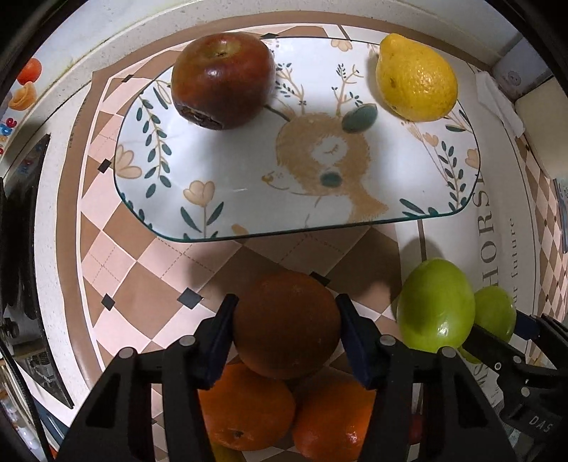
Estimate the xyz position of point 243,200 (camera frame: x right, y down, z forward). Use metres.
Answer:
(-0.024, -0.024, 0.125)

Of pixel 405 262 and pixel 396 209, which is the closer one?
pixel 396 209

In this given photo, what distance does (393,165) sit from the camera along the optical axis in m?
0.131

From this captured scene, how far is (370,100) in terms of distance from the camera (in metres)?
0.135

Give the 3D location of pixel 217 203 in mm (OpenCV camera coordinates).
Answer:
(-41, -22, 124)

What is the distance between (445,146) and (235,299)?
0.622ft

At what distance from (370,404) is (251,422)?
2.67 inches

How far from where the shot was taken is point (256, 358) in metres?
0.087

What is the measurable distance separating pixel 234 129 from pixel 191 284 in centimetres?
10.8

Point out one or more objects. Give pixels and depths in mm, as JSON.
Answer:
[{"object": "brown fruit", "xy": [286, 323], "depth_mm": 86}, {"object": "checkered mat", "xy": [116, 270], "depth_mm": 132}, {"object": "plate", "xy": [248, 199], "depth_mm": 125}, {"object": "red apple", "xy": [223, 79], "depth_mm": 83}]

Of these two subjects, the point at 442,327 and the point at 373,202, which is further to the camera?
the point at 373,202

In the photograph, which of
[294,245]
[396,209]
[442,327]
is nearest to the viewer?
[442,327]

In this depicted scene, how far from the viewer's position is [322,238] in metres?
0.135

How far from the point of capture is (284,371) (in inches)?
3.40

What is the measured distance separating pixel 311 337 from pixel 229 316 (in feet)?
0.129

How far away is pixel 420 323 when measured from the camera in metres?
0.095

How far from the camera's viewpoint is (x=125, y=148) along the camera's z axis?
0.112 meters

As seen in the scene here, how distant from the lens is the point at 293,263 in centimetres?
13.4
